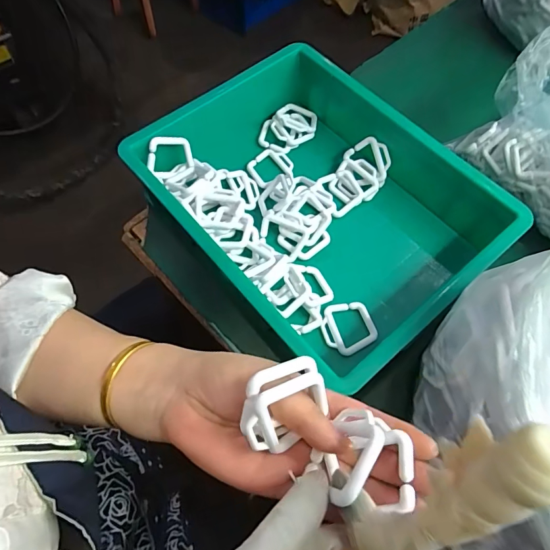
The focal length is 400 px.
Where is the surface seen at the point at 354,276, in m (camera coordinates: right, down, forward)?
(0.089, 0.002, 0.452)

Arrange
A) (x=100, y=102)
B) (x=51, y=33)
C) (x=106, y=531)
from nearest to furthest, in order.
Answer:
1. (x=106, y=531)
2. (x=51, y=33)
3. (x=100, y=102)

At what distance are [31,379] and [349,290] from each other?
0.303 meters

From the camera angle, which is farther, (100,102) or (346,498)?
(100,102)

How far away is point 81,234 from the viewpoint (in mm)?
1504

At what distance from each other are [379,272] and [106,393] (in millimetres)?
310

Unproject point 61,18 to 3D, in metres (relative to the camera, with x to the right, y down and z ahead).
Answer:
(-0.709, -0.854, 1.341)

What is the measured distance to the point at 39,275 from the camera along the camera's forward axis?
1.031 feet

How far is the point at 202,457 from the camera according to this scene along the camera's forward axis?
9.53 inches

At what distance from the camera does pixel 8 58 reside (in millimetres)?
1301

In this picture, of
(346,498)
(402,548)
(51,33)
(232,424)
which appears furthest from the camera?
(51,33)

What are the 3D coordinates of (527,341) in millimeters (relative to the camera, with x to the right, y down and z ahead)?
(150, 40, 240)

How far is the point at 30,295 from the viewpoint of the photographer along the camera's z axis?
29.2 centimetres

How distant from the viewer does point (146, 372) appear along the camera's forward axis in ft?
0.874

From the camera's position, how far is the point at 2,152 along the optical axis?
1.572m

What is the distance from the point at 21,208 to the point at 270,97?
1.279 m

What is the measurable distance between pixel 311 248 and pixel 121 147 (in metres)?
0.229

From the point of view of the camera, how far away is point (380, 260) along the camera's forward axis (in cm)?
46.4

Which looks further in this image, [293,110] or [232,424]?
[293,110]

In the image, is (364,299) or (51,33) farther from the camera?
(51,33)

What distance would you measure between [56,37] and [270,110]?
126.1 centimetres

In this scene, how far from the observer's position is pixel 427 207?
48.3 centimetres

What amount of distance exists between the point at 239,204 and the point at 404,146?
19.8cm
